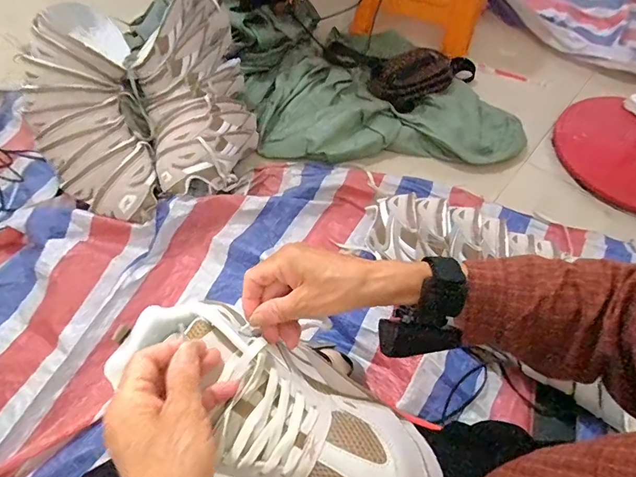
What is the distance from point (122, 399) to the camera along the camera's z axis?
0.803 feet

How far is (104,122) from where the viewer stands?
83.5cm

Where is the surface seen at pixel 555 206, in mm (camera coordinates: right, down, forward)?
(559, -74, 961)

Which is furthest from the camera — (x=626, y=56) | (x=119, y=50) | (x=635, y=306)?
(x=626, y=56)

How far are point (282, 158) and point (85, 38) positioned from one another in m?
0.522

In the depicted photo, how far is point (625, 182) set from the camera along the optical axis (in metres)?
1.065

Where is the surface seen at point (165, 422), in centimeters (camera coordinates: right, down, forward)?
(-8.7, 10.5, 23.4)

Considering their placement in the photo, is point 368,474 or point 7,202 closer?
point 368,474

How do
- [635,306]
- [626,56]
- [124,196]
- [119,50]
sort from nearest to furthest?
[635,306]
[124,196]
[119,50]
[626,56]

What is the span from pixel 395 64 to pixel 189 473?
1139mm

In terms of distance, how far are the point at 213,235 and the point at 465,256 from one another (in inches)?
19.39

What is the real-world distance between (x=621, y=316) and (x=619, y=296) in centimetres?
1.5

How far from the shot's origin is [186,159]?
32.02 inches

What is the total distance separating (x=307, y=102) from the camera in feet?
3.306

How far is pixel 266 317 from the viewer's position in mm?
335

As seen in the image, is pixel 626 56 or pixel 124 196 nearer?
pixel 124 196

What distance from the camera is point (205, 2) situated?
841 millimetres

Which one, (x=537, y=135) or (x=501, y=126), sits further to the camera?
(x=537, y=135)

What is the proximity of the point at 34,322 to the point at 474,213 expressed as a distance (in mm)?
821

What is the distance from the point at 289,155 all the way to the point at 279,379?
2.322ft

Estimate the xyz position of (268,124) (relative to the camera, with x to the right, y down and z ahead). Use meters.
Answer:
(-0.124, -0.283, 1.020)

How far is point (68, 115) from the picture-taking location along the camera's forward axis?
2.685 ft

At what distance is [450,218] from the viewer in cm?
73.3
